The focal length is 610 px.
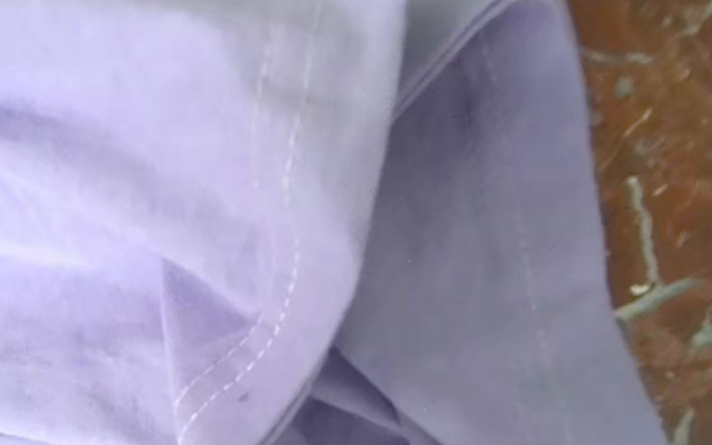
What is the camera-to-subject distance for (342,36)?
0.329 ft

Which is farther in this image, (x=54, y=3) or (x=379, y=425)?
(x=379, y=425)

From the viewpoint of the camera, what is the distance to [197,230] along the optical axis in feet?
0.363

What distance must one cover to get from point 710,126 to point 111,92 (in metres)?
0.111

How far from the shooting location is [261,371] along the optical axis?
0.336ft

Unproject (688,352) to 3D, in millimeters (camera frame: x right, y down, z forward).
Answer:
(63, 25, 129)

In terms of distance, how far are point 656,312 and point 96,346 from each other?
0.119 meters

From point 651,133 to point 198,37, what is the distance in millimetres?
87

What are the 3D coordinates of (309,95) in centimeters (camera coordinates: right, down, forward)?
(-0.8, -1.8, 9.9)

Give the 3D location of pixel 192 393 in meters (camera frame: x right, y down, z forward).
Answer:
(-0.031, 0.030, 0.107)

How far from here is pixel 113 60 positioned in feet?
0.345

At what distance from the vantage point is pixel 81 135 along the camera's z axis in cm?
11.3

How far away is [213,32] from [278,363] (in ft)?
0.169

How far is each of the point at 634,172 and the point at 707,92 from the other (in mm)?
17

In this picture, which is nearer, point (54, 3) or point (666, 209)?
point (54, 3)

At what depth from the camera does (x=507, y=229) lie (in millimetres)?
129

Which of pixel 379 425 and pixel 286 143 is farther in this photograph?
pixel 379 425

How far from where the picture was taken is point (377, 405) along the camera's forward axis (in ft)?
0.416

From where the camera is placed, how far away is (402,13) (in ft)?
0.329

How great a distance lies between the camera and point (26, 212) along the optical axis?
12.4cm
